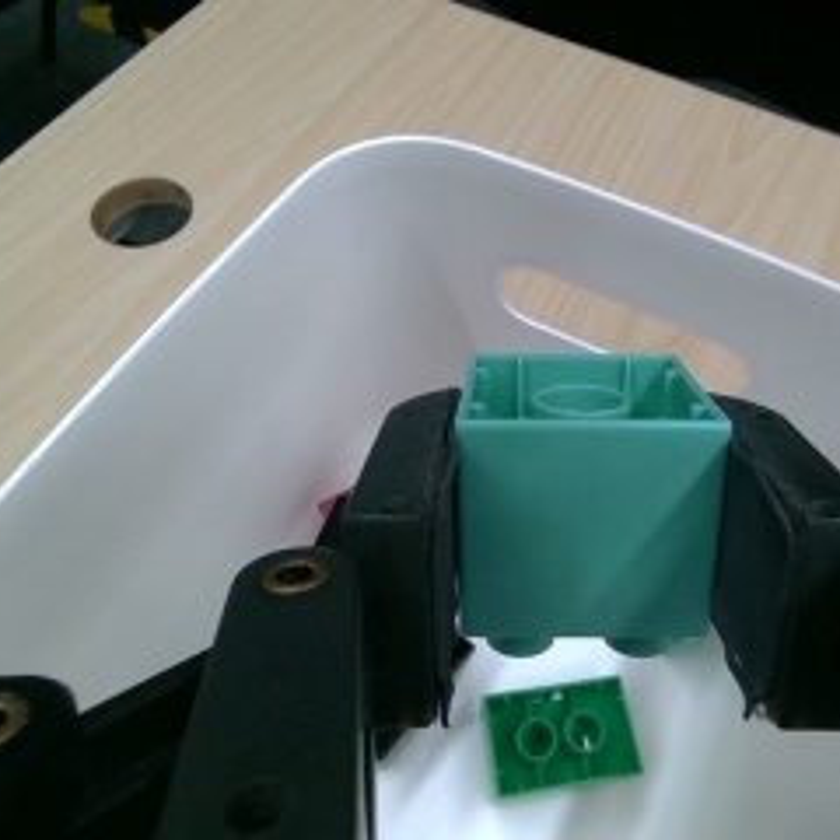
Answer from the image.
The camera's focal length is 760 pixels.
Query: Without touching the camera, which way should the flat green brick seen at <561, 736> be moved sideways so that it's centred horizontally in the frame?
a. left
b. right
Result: a.
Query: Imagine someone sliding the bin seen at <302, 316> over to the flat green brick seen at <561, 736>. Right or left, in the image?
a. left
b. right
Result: b.
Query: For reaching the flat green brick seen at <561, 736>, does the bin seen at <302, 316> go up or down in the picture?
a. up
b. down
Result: b.
